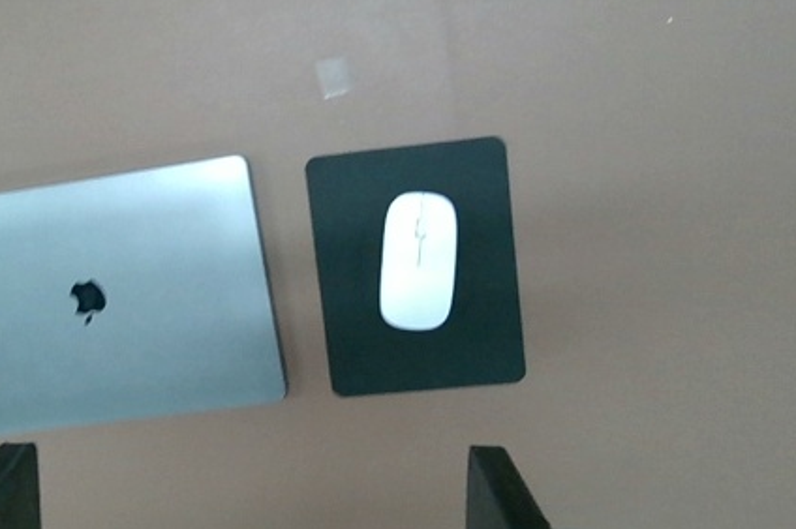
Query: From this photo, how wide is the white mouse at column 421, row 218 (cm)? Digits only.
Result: 5.8
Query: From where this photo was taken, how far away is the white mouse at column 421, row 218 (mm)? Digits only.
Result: 578
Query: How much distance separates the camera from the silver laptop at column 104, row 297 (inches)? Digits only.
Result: 24.2
